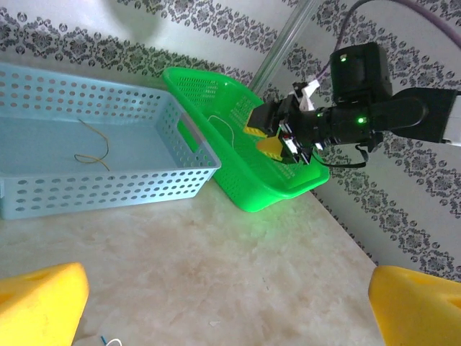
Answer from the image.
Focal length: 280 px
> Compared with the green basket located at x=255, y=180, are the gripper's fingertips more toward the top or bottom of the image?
bottom
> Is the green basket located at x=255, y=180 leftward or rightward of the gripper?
right
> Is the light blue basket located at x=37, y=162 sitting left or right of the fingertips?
left
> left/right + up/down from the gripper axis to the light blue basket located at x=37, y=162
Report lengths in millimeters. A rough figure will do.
left 262, down 82
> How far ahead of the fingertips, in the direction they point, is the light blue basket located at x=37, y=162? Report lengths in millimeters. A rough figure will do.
284
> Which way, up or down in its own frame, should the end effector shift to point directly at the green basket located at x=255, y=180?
down
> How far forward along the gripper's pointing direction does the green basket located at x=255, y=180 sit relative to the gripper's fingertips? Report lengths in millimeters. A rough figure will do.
333
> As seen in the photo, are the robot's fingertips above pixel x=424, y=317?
yes
